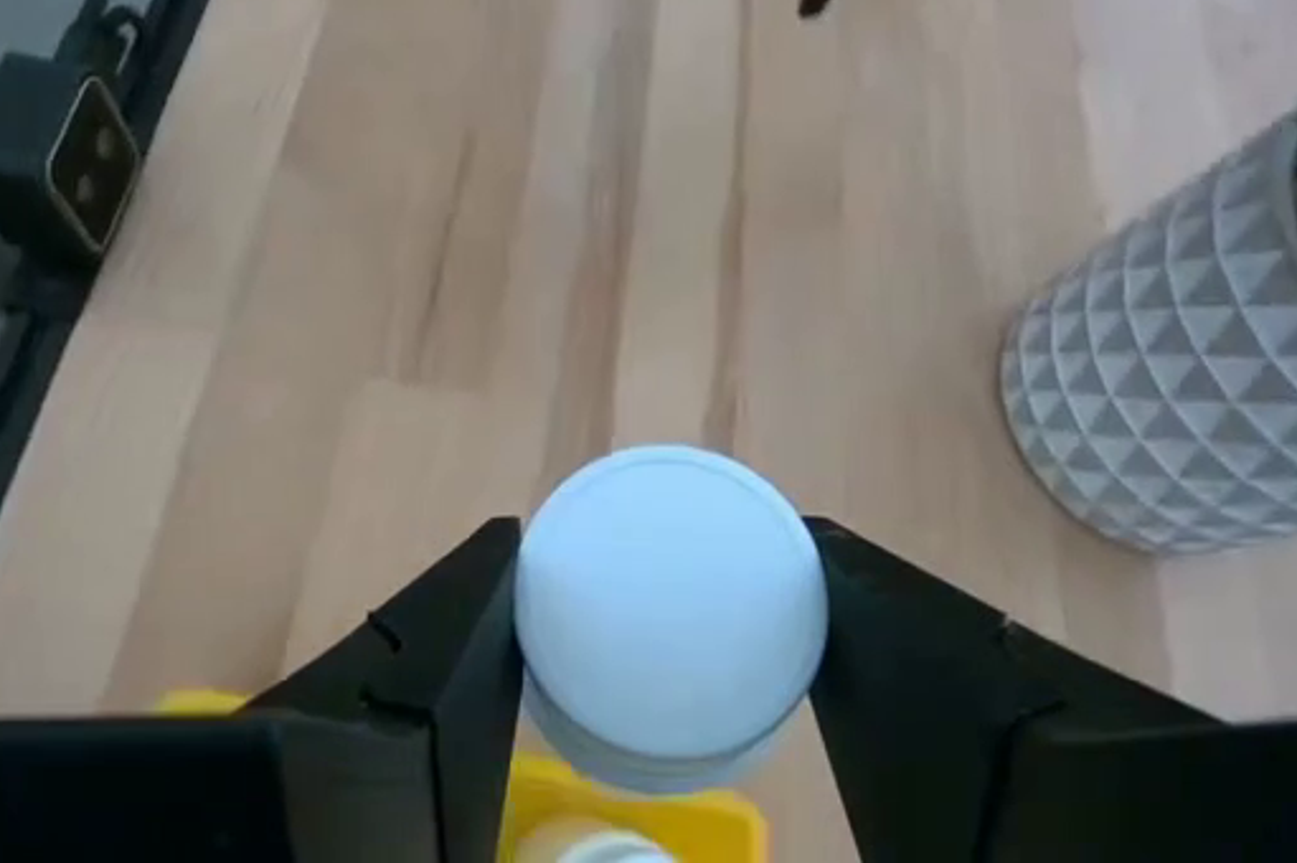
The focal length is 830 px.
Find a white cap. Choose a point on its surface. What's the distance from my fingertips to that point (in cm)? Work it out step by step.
Where the fingertips would meet: at (655, 552), depth ≈ 10.9 cm
White cap: at (668, 582), depth ≈ 9.3 cm
Ahead = object depth - fingertip depth = 9.3 - 10.9 = -1.6 cm
Right of the fingertips ≈ 0.0 cm
Down from the fingertips ≈ 0.1 cm
Total distance = √(ahead² + right² + down²) = √((-1.6)² + 0.0² + 0.1²) = 1.6 cm
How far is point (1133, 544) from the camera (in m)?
0.326
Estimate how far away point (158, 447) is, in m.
0.261
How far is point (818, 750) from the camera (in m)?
0.276
